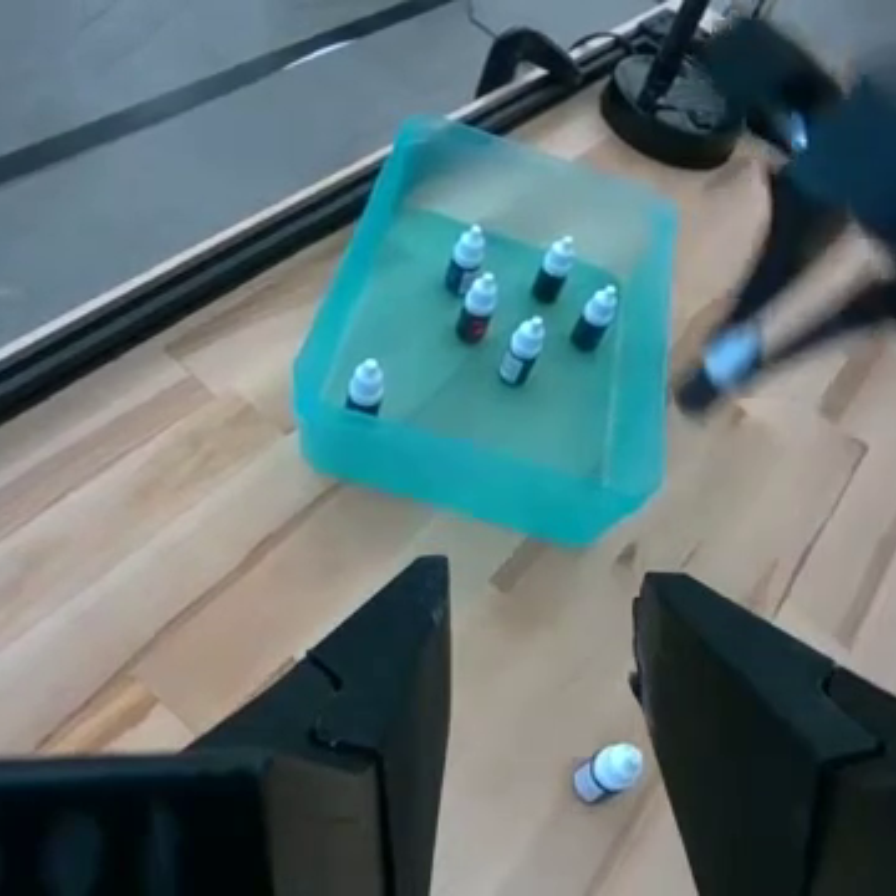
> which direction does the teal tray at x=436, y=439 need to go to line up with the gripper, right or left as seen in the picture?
right
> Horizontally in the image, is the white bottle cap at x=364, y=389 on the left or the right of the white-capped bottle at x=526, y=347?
left
